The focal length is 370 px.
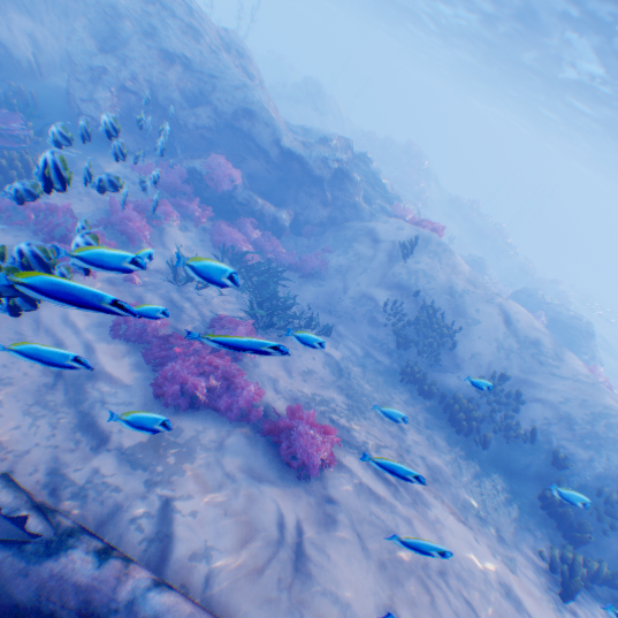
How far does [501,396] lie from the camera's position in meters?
10.3

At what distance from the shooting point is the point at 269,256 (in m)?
13.8

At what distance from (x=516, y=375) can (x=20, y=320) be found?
41.8 ft

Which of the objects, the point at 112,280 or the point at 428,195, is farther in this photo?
the point at 428,195

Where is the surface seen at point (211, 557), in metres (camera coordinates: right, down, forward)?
(-1.27, 3.25, 4.88)

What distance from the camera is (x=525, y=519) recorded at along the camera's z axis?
784cm

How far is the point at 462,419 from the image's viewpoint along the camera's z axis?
9749 mm

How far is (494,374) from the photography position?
35.1ft

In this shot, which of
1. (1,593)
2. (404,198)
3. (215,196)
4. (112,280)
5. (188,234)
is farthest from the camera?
(404,198)

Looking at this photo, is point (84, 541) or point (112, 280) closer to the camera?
point (84, 541)

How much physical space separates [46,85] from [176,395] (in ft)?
42.8

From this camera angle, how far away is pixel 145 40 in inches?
553

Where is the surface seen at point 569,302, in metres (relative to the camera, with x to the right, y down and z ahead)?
(22.83, -0.61, 31.11)

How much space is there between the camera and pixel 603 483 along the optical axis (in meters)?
8.50

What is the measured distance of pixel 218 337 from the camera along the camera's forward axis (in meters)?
2.66

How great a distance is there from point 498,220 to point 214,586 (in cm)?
7022

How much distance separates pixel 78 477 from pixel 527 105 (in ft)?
153

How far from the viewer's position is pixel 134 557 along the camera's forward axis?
4.80 meters

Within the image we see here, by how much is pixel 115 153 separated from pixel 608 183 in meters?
69.3

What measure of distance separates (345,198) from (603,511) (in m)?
13.1

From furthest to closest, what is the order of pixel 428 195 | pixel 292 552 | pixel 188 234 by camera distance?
pixel 428 195
pixel 188 234
pixel 292 552

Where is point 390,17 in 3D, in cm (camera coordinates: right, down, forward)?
(845, -2990, 3746)
